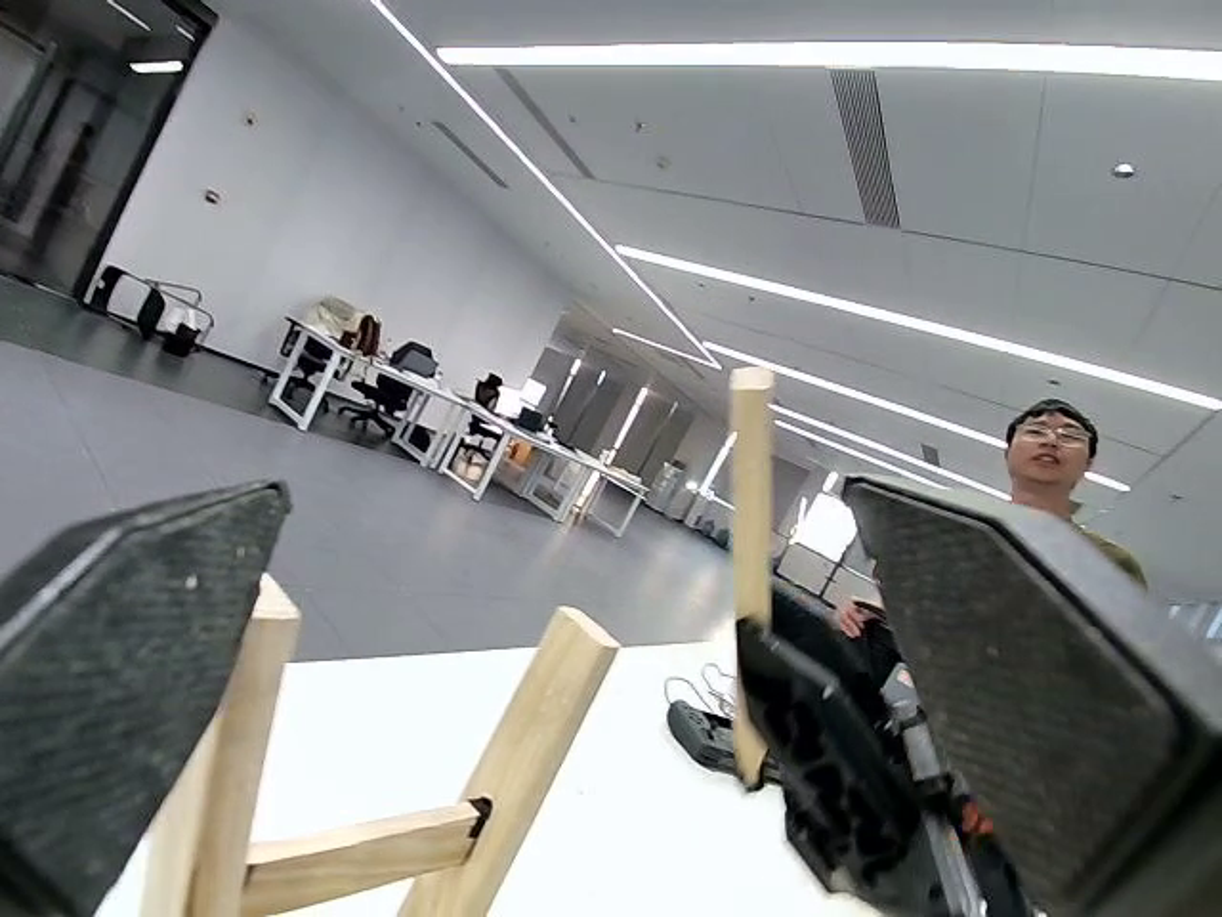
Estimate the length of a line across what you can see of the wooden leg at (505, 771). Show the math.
Physical span: about 3.0 cm
Opposite edges: (481, 759), (545, 792)
Span in the image = sqrt((545 - 481)^2 + (792 - 759)^2) = 72 px
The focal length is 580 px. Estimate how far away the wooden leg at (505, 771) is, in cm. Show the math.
Depth = focal length * physical span / span in the image = 580 * 3.0 / 72 = 24.2 cm
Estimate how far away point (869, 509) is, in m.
0.087
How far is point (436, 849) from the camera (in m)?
0.216
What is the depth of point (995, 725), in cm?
6.3
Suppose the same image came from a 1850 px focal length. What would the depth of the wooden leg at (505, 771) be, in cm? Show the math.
Depth = focal length * physical span / span in the image = 1850 * 3.0 / 72 = 77.1 cm
